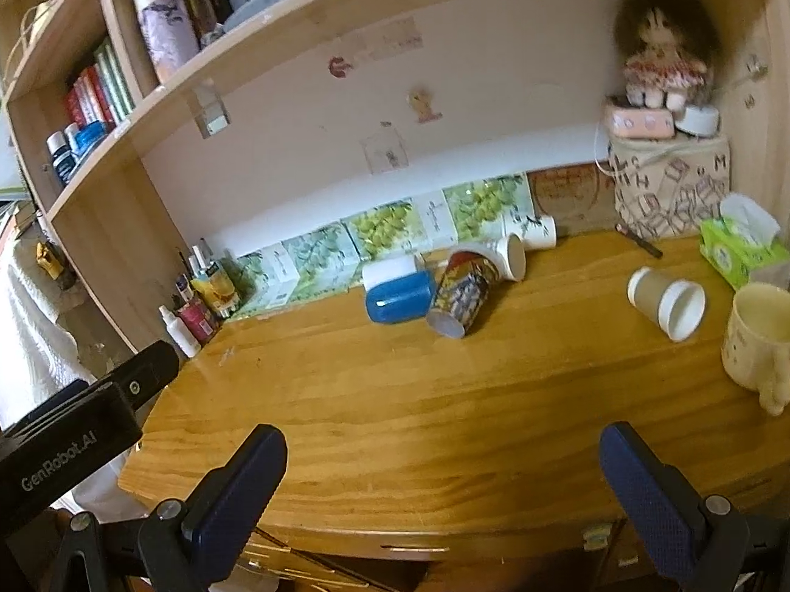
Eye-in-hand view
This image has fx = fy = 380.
Input: How wide is the brown paper cup at [467, 281], for grasping purposes? Roughly is fine.
Output: 6 cm
Input: How far does the brown paper cup at [467, 281] extend at its longest? Roughly is fine.
Output: 12 cm
Input: Please determine how far apart the green tissue pack at [730, 248] and the brown paper cup at [467, 281] are. Roughly is fine.
Output: 36 cm
